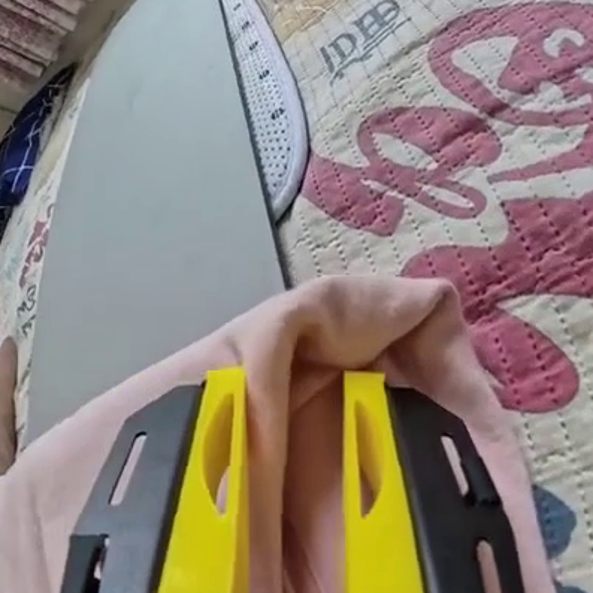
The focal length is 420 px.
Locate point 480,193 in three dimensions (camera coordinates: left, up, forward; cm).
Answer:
(-11.9, 7.0, 26.1)

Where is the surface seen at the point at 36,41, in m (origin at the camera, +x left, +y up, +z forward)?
(1.423, 1.518, 1.925)

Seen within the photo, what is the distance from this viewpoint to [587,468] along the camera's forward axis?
0.171 metres

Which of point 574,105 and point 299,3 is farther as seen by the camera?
point 299,3

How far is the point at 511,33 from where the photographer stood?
276 millimetres

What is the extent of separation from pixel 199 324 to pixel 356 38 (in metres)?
0.332

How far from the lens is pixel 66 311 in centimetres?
56.6

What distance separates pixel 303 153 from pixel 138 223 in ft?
0.721

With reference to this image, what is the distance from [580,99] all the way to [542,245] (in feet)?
0.354

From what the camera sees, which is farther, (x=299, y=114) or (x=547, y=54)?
(x=299, y=114)

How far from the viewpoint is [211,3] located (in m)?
0.696

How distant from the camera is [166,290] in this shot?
1.234 feet

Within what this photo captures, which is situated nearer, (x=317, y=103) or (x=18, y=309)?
(x=317, y=103)

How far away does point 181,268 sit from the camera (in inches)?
14.60

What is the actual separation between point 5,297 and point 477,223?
143.3cm

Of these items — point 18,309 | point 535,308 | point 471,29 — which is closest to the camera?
point 535,308

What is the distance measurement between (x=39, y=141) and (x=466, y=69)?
2.144 m

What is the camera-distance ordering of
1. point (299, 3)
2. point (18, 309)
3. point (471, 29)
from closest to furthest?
point (471, 29)
point (299, 3)
point (18, 309)

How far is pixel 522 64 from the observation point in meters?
0.263

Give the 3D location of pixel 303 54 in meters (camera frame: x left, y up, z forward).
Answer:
(-0.009, 0.278, 0.450)

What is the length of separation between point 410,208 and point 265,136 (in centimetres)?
19.0

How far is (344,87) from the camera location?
38.1 centimetres

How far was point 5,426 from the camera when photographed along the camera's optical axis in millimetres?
798
